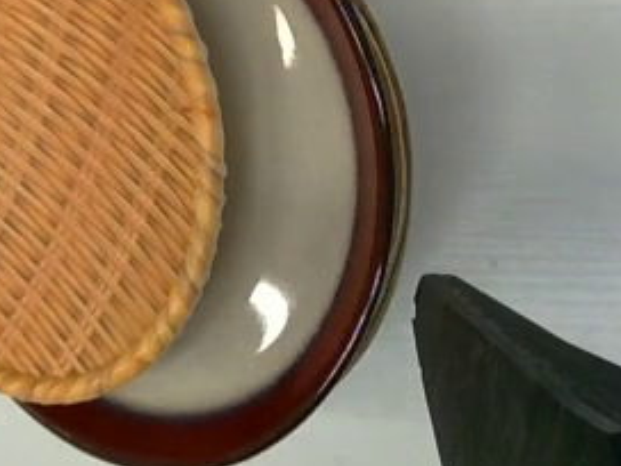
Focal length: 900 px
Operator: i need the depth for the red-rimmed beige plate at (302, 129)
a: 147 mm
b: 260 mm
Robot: b: 260 mm
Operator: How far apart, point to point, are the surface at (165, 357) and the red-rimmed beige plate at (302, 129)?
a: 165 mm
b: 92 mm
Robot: b: 92 mm
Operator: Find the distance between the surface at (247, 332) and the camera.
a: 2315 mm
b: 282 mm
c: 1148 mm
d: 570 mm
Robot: b: 282 mm
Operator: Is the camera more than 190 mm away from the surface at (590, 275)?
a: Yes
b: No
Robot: a: Yes
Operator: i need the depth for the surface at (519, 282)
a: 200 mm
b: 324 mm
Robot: b: 324 mm
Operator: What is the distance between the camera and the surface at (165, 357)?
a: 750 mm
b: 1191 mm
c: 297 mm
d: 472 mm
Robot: c: 297 mm
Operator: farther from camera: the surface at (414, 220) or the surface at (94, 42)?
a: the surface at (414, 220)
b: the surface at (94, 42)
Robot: a: the surface at (414, 220)
